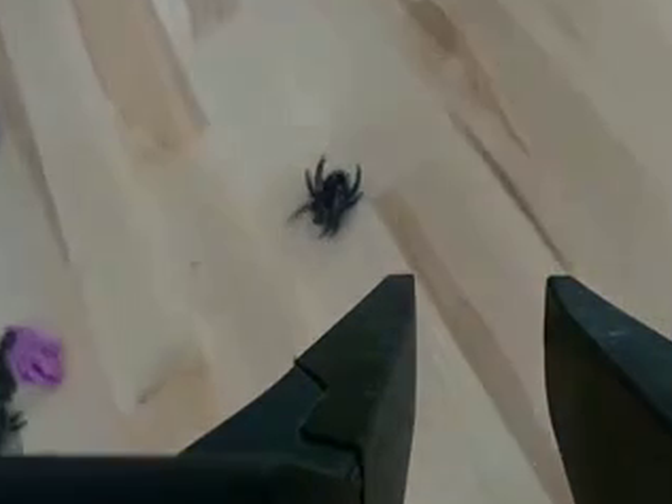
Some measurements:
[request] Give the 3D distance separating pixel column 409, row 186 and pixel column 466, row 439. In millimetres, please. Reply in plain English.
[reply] The distance of pixel column 409, row 186 from pixel column 466, row 439 is about 93 mm.
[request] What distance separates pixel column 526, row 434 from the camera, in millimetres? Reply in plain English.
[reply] The photo places pixel column 526, row 434 at a depth of 216 mm.
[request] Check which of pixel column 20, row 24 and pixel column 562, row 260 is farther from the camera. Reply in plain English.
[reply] Measured from the camera, the farther of pixel column 20, row 24 and pixel column 562, row 260 is pixel column 20, row 24.
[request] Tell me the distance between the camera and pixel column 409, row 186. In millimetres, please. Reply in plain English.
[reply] The distance from the camera to pixel column 409, row 186 comes out to 259 mm.
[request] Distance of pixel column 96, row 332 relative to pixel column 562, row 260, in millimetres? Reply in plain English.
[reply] The vector from pixel column 562, row 260 to pixel column 96, row 332 has a length of 195 mm.
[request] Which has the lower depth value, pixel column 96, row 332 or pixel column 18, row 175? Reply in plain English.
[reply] Comparing pixel column 96, row 332 and pixel column 18, row 175, the smaller distance from the camera belongs to pixel column 96, row 332.
